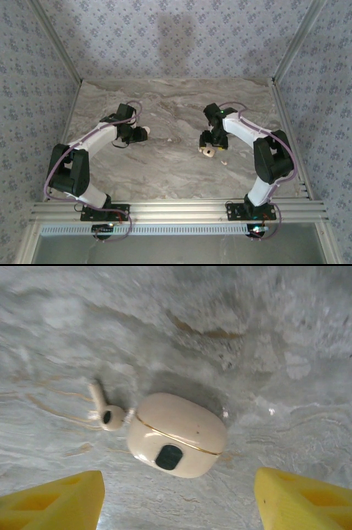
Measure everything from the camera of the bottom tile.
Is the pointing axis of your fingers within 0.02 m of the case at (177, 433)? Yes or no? yes
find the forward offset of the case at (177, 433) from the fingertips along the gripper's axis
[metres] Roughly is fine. around 0.02 m
